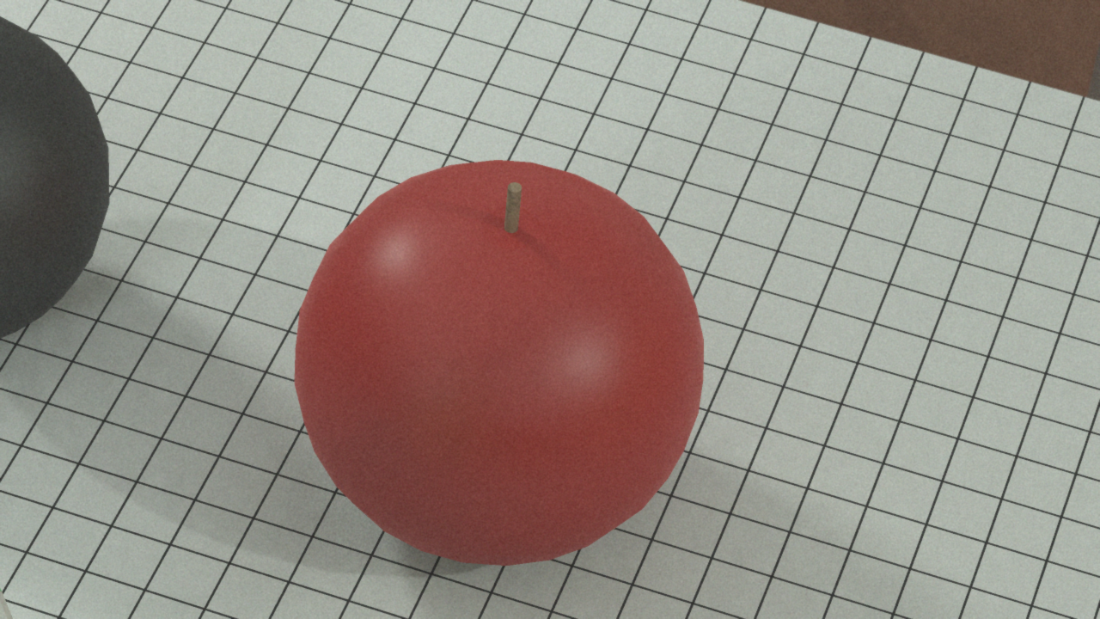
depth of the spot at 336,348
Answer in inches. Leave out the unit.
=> 27
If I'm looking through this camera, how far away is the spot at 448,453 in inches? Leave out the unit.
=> 27
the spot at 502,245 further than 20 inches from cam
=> yes
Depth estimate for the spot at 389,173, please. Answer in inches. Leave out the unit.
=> 31
